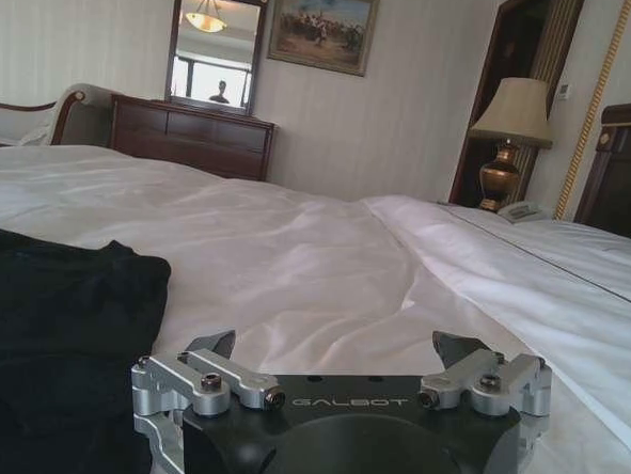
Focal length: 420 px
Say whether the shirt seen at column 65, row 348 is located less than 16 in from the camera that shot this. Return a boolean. True
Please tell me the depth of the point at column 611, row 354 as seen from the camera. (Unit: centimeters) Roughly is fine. 42 cm.
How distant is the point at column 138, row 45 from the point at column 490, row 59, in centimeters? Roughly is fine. 279 cm.
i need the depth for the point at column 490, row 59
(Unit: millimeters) 3290 mm.
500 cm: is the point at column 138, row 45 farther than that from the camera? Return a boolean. False
